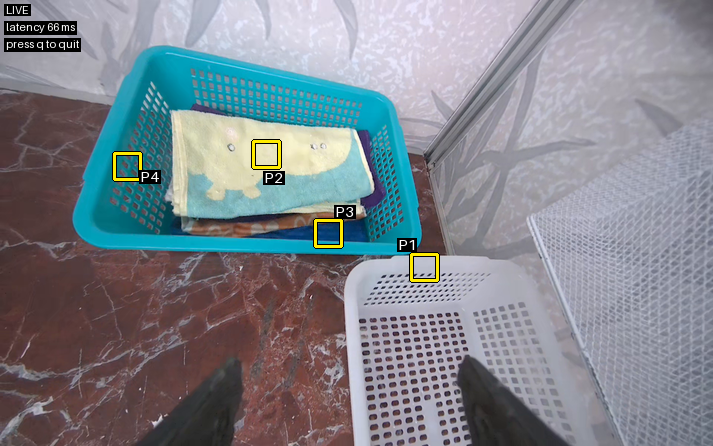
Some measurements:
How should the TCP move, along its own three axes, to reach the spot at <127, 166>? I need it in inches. 9.2 to the left / 0.7 up / 8.3 forward
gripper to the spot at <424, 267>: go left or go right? right
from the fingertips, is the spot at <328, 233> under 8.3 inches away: no
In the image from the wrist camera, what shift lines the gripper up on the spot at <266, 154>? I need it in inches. 4.3 to the left / 0.4 up
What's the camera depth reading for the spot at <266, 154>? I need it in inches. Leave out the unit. 13.9
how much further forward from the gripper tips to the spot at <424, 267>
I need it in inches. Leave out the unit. 7.3
